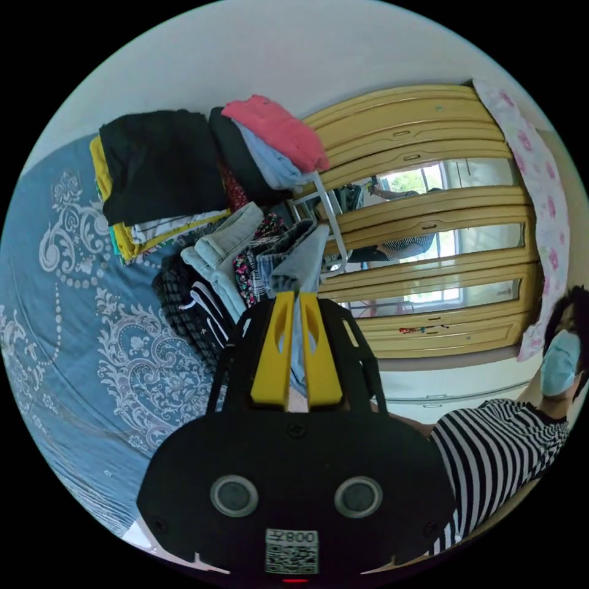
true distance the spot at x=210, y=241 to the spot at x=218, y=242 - 2.2 centimetres.
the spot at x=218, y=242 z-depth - 35.6 centimetres.
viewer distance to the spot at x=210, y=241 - 33.7 centimetres.
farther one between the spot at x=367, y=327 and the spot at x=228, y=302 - The spot at x=367, y=327.
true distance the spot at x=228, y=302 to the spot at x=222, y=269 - 7.5 centimetres.
